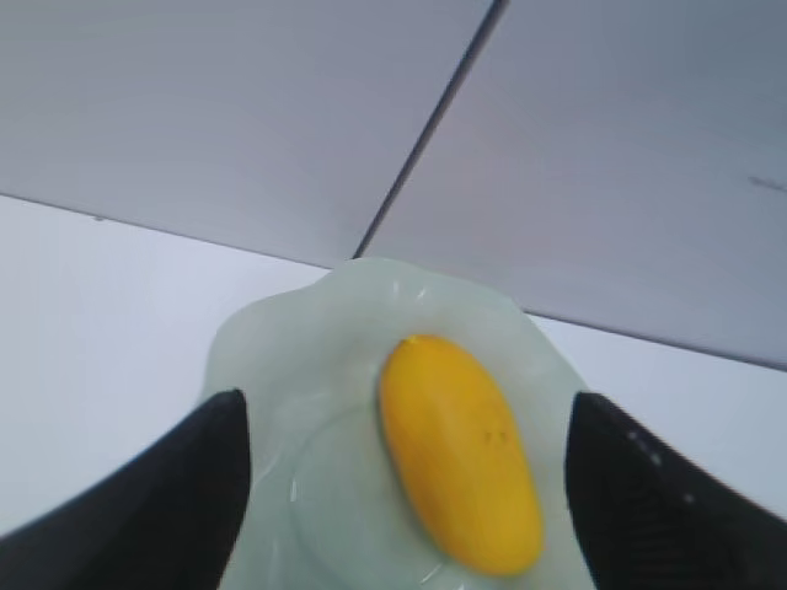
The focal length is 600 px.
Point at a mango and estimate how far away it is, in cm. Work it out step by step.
Position in the image: (449, 424)
Endpoints: (399, 477), (519, 435)
Size in pixels = sqrt((519 - 399)^2 + (477 - 435)^2) = 127 px
Actual size: about 6.1 cm
Distance = focal length * actual size / size in pixels = 600 * 6.1 / 127 = 28.8 cm
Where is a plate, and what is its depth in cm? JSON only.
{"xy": [328, 525], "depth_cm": 30.0}
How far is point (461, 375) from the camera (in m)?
0.29
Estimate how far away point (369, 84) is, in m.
0.21
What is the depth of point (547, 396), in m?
0.31
